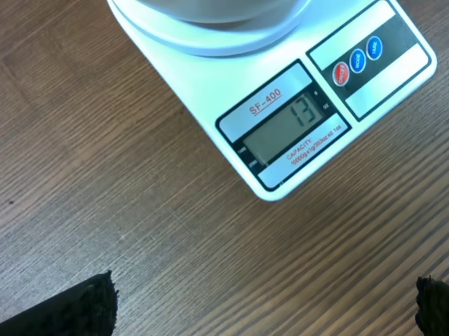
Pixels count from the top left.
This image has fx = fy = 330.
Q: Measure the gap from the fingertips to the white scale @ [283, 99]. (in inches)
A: The fingertips are 5.3 inches from the white scale @ [283, 99].
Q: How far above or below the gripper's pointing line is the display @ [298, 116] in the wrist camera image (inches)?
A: Should be 0.8 inches up.
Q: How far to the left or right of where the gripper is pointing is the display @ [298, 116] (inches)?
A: Around 0.6 inches to the right.
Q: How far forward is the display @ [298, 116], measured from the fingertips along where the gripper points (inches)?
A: The display @ [298, 116] is 5.1 inches ahead.
